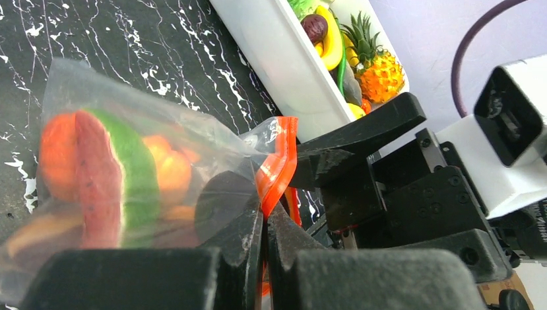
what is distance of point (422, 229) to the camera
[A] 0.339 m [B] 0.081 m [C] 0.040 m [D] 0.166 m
D

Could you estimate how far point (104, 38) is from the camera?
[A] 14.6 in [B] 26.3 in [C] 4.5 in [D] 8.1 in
A

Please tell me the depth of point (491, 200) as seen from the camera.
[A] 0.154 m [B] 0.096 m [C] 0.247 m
A

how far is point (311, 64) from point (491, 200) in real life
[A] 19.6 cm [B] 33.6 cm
B

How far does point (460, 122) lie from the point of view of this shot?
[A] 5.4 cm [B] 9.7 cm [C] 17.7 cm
C

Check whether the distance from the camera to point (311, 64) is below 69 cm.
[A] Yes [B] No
A

